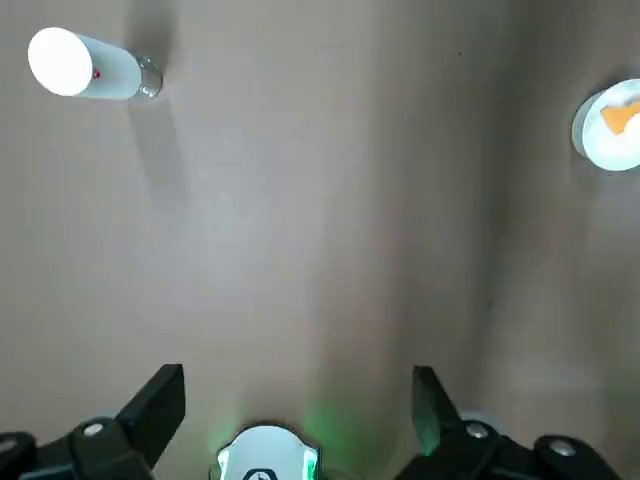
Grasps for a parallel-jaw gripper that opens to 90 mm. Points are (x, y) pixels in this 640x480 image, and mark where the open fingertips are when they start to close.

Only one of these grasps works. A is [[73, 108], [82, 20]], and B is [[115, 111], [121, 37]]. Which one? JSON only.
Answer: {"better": "A", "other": "slips"}

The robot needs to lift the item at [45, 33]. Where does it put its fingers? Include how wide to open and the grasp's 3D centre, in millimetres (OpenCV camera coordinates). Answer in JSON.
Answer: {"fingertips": [[79, 23], [79, 106]], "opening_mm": 79, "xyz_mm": [-248, -183, 393]}

